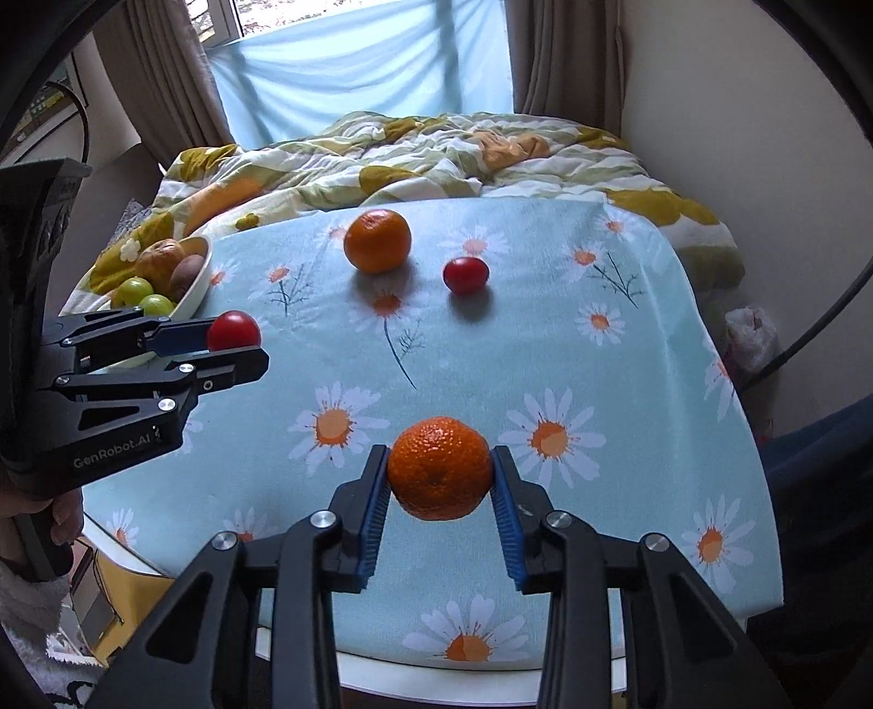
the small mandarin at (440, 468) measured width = 34 millimetres.
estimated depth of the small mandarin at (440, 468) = 99 millimetres.
